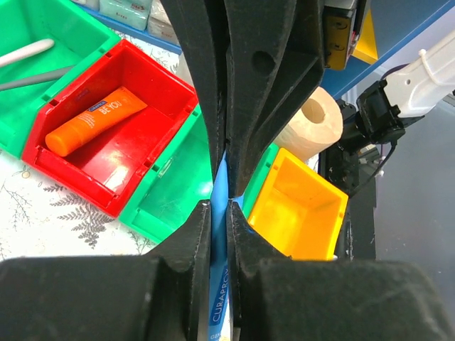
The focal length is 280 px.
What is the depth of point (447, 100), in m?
0.767
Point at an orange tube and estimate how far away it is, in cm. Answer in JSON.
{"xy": [121, 103], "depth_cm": 37.1}
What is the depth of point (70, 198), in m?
0.328
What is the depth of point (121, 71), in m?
0.366
